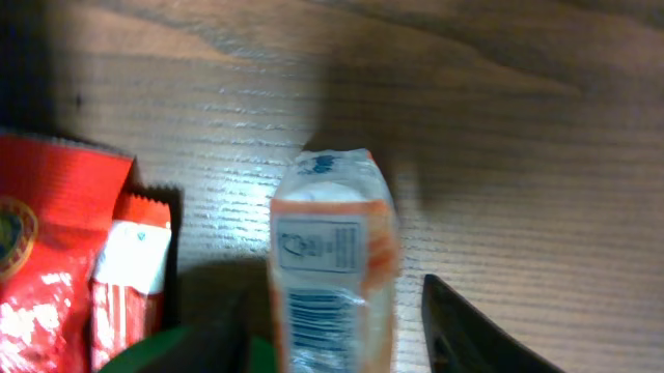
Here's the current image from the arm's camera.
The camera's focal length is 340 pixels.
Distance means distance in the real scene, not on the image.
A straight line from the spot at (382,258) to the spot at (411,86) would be 6.3 cm long.
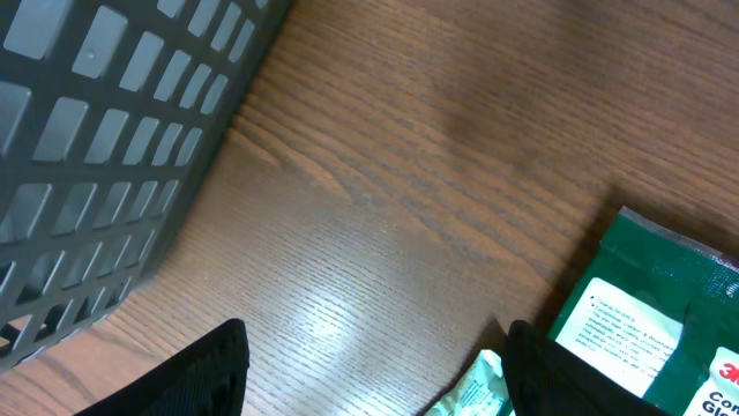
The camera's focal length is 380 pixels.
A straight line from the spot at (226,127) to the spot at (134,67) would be 12.9 cm long.
